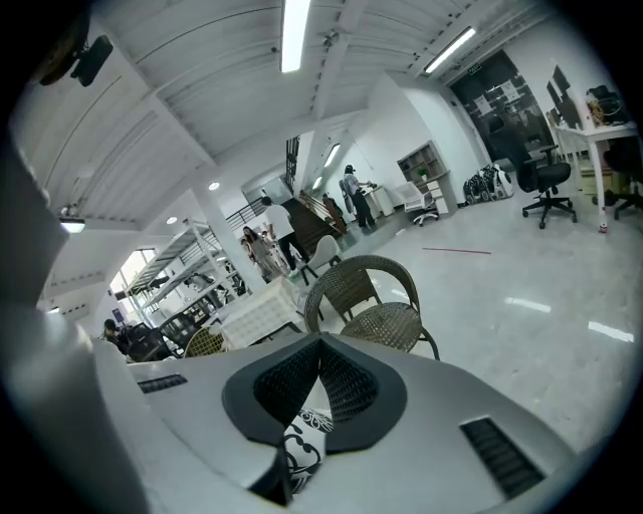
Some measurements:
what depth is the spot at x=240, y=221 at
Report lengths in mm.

Estimated at 6893 mm.

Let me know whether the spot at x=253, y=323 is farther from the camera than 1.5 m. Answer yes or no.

no

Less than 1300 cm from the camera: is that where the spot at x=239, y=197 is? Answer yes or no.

yes

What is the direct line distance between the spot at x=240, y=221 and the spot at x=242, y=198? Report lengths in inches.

roughly 45.7 in

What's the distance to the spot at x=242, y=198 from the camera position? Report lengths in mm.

Roughly 6753 mm from the viewpoint.

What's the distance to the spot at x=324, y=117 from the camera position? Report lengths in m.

Around 2.199 m.

